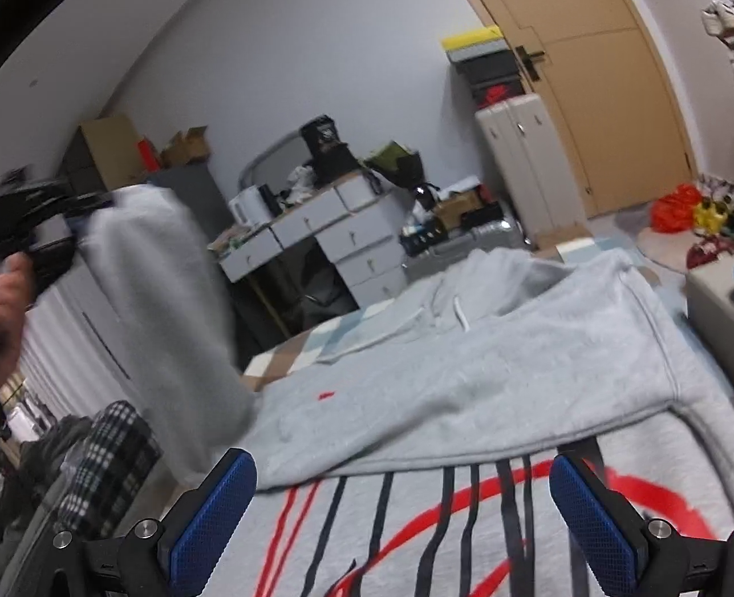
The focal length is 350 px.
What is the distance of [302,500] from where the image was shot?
28.8 centimetres

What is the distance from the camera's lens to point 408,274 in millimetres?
1289

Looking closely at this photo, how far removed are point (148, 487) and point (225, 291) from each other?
1.465 m

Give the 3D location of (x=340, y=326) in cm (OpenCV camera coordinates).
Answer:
(-5.1, 5.3, 67.1)

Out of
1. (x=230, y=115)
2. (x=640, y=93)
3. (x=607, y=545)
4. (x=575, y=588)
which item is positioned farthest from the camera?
(x=230, y=115)

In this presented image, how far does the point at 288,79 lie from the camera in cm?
165.5

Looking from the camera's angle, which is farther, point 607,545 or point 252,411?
point 252,411

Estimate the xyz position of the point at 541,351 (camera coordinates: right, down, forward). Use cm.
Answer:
(16.4, 4.7, 30.2)

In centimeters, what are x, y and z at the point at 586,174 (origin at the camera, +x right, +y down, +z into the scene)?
(108.5, -67.8, 147.4)

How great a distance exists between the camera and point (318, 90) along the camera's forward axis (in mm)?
1654

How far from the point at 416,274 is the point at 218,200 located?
4.669ft

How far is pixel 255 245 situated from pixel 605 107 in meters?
1.866

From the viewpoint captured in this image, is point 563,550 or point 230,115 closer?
point 563,550

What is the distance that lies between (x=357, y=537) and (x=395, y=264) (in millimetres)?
1351

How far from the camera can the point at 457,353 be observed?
37.1 centimetres

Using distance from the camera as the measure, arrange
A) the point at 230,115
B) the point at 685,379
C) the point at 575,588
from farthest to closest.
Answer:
the point at 230,115 → the point at 685,379 → the point at 575,588

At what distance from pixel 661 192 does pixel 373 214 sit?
1.545 metres

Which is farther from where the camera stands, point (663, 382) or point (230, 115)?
point (230, 115)

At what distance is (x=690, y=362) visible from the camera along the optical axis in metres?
0.174

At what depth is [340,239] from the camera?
5.022 ft

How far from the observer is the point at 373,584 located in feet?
0.565

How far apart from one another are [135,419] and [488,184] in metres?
1.738

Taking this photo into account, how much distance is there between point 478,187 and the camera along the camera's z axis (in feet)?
4.492
